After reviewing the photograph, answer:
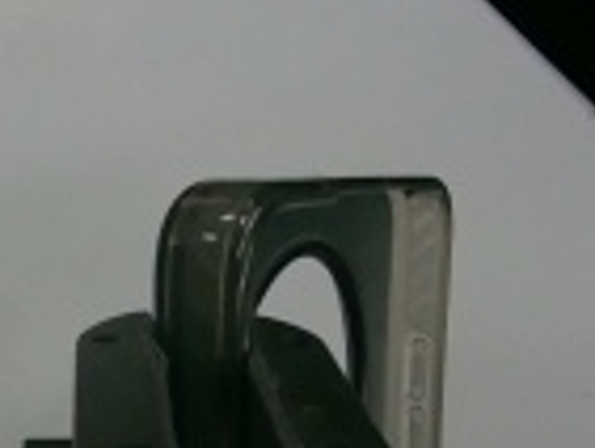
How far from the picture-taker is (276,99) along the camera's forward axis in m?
0.35

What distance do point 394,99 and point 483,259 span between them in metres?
0.07

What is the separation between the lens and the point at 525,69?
43.8 centimetres

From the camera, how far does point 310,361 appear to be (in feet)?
0.33

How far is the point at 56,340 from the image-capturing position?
25.4cm

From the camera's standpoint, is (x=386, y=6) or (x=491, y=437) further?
(x=386, y=6)

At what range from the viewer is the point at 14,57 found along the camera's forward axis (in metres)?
0.31

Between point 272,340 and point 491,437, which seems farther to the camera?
point 491,437

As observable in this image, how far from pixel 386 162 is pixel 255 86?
0.187 feet

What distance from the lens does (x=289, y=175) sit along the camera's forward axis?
33.5 centimetres

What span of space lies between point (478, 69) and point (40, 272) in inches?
9.14

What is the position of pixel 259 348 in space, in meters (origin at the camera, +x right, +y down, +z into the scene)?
(-0.004, 0.014, 0.104)

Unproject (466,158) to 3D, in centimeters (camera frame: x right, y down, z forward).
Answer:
(6.4, -2.4, 38.5)

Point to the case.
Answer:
(305,276)

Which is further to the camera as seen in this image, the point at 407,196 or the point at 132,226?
the point at 132,226

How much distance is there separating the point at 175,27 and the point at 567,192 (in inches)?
6.80

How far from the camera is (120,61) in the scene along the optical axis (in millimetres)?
327

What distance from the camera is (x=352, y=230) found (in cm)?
12.3
